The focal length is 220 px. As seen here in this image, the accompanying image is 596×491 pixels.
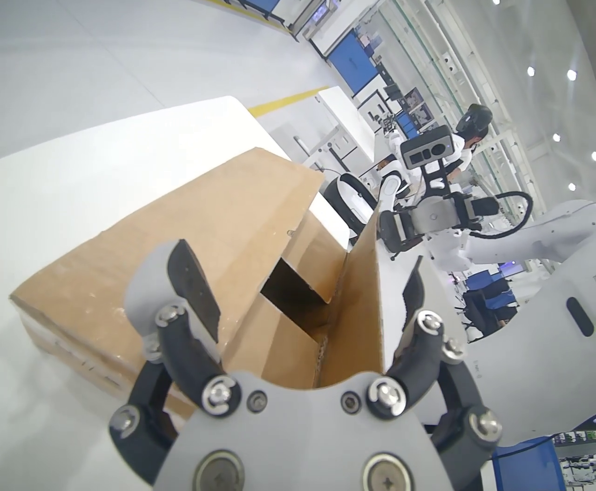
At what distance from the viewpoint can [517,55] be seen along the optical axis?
4.043m

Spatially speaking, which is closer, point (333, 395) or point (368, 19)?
point (333, 395)

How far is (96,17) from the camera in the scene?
1.177 meters

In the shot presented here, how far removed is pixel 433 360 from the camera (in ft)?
0.220

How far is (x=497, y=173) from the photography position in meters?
5.130

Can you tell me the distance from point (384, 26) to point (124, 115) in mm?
6477

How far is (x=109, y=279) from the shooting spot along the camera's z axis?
140 mm

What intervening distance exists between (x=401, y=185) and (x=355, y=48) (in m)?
5.151

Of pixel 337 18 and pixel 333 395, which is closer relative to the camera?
pixel 333 395

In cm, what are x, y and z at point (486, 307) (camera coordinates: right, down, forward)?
(268.4, 91.4, 316.7)

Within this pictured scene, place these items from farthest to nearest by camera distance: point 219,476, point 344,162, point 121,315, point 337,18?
point 337,18, point 344,162, point 121,315, point 219,476

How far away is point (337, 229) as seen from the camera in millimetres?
783

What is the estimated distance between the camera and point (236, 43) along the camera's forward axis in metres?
2.401

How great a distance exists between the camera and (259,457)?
0.150 ft

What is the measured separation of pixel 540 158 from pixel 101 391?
7.434 m

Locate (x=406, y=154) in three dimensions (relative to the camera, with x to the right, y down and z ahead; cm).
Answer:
(14.6, -13.0, 31.4)

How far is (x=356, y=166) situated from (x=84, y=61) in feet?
9.151

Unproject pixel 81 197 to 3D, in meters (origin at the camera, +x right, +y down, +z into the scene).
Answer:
(-0.294, -0.063, 0.277)

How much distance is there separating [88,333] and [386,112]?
314.3cm

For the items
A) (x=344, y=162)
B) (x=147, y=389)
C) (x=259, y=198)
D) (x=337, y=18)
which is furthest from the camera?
(x=337, y=18)

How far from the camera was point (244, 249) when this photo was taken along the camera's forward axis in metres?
0.212

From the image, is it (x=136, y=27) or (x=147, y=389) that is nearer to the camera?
(x=147, y=389)

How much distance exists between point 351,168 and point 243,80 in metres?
1.701
